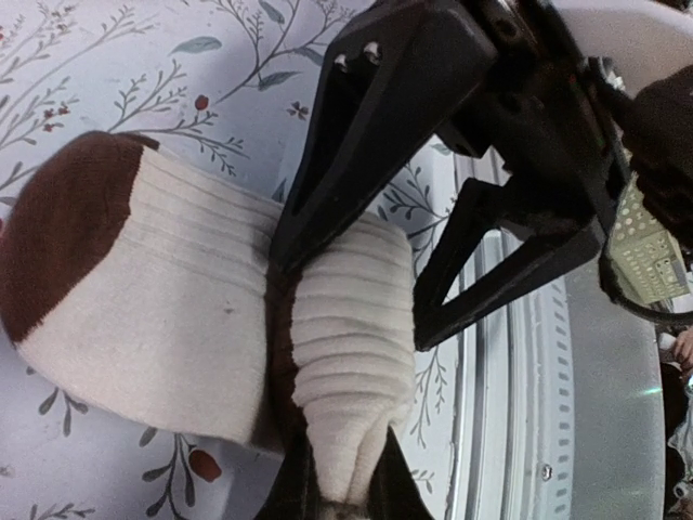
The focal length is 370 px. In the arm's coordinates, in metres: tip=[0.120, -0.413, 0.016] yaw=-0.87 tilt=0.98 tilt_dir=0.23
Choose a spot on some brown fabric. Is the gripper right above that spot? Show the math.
Brown fabric: at (70, 211)
Where the gripper would land: (344, 441)
Offset right in the image ≈ -0.080 m
Offset up in the image ≈ 0.052 m
Image right, in the arm's axes = (cos(yaw), sin(yaw)) = (cos(-0.87), sin(-0.87)) = (0.645, -0.764)
Image up, in the arm's axes = (-sin(yaw), cos(yaw)) = (0.764, 0.645)
Move = offset right · image right + offset up · image up = -0.080 · (0.645, -0.764) + 0.052 · (0.764, 0.645) = (-0.012, 0.095) m
Goal = tip + move = (0.120, -0.413) + (-0.012, 0.095) = (0.108, -0.318) m
Length of the move = √((-0.012)² + 0.095²) = 0.096 m
Lined up (within 0.02 m)? 0.096 ≥ 0.02, so no
